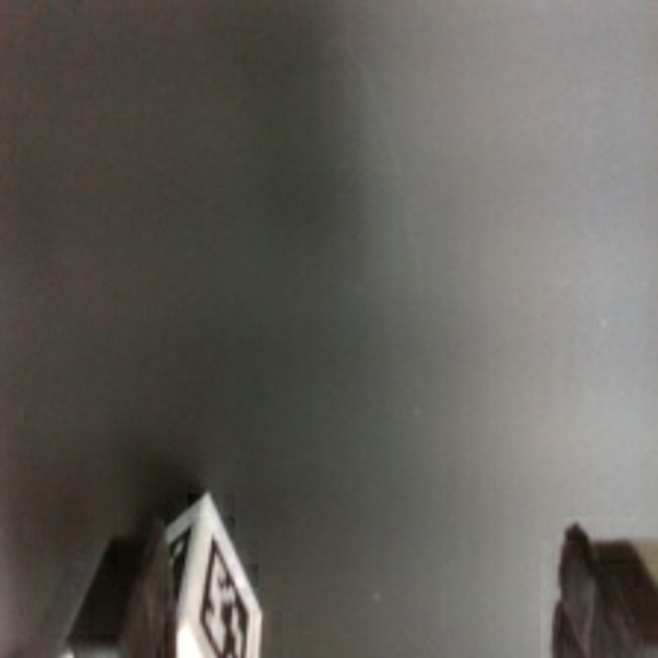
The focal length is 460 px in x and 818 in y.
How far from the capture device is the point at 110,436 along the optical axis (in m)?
0.129

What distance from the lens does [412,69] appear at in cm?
11.4

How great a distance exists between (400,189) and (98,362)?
0.084 m

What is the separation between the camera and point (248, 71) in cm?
11.1

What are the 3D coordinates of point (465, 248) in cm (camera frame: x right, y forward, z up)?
(3.5, 12.5, 1.1)

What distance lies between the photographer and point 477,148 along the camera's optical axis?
119 millimetres

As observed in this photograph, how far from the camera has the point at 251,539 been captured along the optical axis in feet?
0.461

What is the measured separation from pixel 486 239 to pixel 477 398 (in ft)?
0.089

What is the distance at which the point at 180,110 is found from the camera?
0.111m

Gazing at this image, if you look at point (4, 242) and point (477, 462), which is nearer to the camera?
point (4, 242)

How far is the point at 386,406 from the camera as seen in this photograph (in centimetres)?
13.4

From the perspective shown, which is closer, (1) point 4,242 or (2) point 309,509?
(1) point 4,242

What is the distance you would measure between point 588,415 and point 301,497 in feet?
0.286

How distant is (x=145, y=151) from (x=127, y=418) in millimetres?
43

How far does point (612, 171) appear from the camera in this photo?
0.404 ft

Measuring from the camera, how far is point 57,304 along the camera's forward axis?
0.393 feet

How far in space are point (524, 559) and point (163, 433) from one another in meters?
0.114

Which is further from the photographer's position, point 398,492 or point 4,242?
point 398,492

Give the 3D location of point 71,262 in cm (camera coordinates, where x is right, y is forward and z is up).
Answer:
(-6.6, 11.8, 0.9)

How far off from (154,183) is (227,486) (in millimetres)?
52

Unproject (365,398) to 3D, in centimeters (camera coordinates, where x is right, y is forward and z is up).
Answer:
(0.9, 13.3, -1.2)
